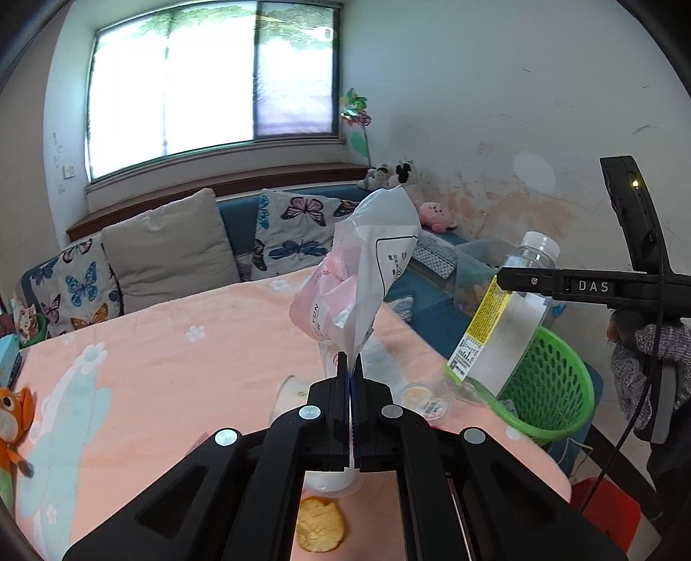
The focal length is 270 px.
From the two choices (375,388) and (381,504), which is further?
(381,504)

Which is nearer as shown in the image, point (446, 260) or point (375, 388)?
point (375, 388)

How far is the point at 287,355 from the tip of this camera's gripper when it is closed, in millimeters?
279

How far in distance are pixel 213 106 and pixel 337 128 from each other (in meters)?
1.017

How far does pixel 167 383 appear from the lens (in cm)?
31.8

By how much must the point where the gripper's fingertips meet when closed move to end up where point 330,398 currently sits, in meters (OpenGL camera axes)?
(-0.005, -0.004, 0.039)

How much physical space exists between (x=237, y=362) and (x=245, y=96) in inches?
77.62

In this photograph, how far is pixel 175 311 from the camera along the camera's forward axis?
465 millimetres

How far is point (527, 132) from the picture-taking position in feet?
2.319

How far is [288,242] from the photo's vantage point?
116.8 cm

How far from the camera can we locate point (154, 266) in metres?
0.919

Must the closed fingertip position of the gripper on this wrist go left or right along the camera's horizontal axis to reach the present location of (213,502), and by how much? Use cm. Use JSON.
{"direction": "left", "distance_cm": 3.1}

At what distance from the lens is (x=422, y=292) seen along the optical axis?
43.33 inches

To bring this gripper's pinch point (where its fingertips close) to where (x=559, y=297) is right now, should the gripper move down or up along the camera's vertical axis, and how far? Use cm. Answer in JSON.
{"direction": "up", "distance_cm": 3.2}

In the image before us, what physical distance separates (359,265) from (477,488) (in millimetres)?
95

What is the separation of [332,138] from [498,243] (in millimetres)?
1540

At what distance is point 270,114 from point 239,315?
183.2cm

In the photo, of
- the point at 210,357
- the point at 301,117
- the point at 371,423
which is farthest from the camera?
the point at 301,117

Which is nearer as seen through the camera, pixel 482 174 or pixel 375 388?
pixel 375 388

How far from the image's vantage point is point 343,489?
7.93 inches

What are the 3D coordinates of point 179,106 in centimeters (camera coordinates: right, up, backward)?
(-117.6, 132.5, -125.6)

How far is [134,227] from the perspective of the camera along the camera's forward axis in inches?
33.52

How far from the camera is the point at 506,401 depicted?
47.7 cm

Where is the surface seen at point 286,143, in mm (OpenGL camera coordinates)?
(-431, 1101, -1705)

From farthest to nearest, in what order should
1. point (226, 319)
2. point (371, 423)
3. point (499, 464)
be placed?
point (226, 319), point (371, 423), point (499, 464)

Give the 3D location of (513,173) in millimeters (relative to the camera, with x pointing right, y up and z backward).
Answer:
(681, 486, -843)

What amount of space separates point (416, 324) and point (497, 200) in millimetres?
648
